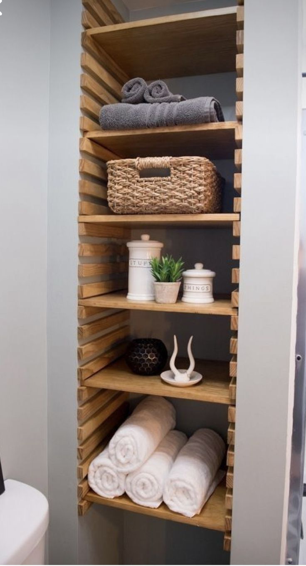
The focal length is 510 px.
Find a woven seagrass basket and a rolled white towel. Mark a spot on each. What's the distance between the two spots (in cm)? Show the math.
Woven seagrass basket: pixel (166, 190), depth ~ 132.7 cm
Rolled white towel: pixel (195, 472), depth ~ 137.5 cm
Gap in the image plane ~ 75.4 cm
Depth gap = 137.5 - 132.7 = 4.8 cm
Distance = sqrt(gap in the image plane**2 + depth gap**2) = sqrt(75.4**2 + 4.8**2) = 75.6 cm
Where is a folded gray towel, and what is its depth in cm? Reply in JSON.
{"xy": [161, 114], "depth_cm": 132.0}
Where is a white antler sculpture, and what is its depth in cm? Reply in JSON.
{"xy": [182, 372], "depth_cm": 149.5}
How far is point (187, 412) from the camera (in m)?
1.694
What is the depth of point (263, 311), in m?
1.248
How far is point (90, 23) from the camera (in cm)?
138.7
